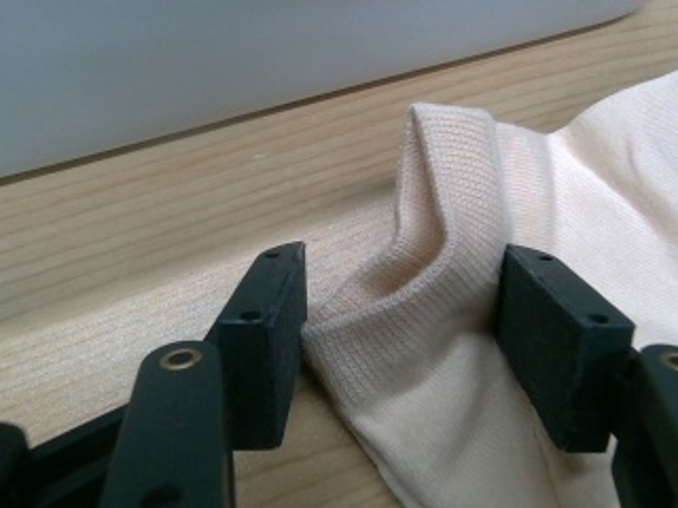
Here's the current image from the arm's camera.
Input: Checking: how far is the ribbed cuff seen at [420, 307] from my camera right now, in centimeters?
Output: 8.3 cm
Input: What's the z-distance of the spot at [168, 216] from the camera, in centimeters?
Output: 12.6 cm
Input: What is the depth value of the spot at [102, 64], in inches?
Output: 4.3 in
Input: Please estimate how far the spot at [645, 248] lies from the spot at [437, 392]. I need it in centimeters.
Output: 7.5 cm
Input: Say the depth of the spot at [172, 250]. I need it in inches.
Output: 4.8 in
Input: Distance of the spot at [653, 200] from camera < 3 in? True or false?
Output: False
